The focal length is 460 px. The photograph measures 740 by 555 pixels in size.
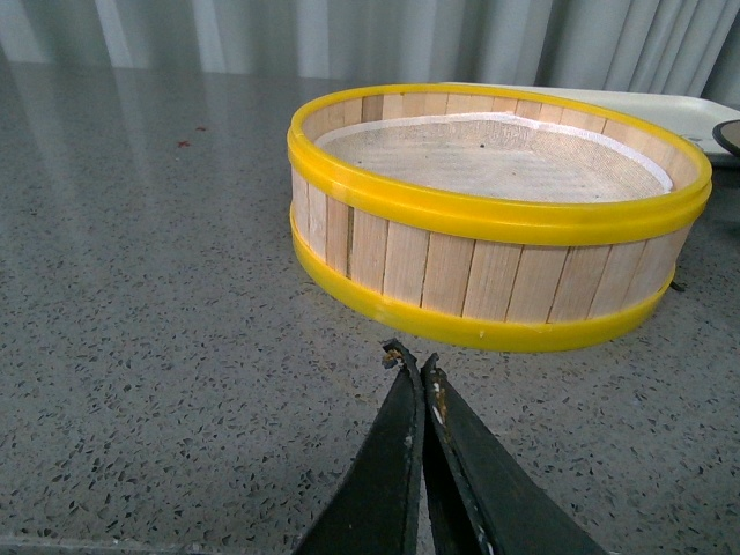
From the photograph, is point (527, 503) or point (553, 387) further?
point (553, 387)

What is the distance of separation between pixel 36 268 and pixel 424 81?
605mm

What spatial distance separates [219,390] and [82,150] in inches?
12.71

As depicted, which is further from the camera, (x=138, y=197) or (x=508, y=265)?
(x=138, y=197)

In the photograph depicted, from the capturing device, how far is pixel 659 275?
0.21 metres

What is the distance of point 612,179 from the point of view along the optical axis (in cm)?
29.7

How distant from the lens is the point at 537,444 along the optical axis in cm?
16.0

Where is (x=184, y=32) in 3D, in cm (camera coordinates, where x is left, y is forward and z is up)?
(27.6, 68.1, 37.5)

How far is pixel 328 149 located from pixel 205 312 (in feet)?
0.45

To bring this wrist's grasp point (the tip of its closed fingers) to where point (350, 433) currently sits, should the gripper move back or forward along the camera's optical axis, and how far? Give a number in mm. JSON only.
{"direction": "forward", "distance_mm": 58}

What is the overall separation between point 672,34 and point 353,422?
76.5 centimetres

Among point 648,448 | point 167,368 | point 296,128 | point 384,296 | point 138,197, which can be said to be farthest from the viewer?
point 138,197

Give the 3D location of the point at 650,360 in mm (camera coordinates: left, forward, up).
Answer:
(-122, 199, -33)

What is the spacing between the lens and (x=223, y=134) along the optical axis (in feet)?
1.45

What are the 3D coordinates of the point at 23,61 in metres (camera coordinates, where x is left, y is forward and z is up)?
(0.525, 0.695, 0.338)

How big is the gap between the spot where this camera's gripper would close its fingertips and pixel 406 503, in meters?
0.04

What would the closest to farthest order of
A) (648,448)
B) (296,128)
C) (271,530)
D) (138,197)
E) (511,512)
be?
(511,512), (271,530), (648,448), (296,128), (138,197)

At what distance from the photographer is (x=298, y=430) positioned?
16.0 centimetres

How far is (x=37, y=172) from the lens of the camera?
34.3cm

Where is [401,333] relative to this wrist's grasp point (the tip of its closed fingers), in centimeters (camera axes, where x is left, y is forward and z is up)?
(-0.6, 10.6, -0.1)

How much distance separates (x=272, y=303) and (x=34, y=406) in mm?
99

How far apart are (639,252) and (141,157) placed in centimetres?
36.6

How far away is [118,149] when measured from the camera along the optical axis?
1.286 feet

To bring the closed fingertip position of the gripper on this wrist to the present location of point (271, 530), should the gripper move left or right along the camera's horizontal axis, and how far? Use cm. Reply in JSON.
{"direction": "left", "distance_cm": 3.7}

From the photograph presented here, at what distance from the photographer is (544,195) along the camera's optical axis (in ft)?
0.90

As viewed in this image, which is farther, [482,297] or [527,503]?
[482,297]

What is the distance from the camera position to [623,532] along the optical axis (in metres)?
0.14
